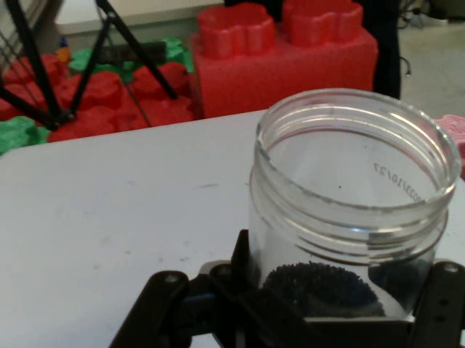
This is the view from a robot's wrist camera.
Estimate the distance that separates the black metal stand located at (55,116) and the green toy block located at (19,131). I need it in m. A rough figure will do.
0.08 m.
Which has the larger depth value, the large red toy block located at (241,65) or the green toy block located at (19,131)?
The green toy block.
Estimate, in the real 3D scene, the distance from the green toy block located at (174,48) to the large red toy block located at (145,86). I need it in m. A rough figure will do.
0.18 m.
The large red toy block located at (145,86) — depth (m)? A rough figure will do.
0.93 m.
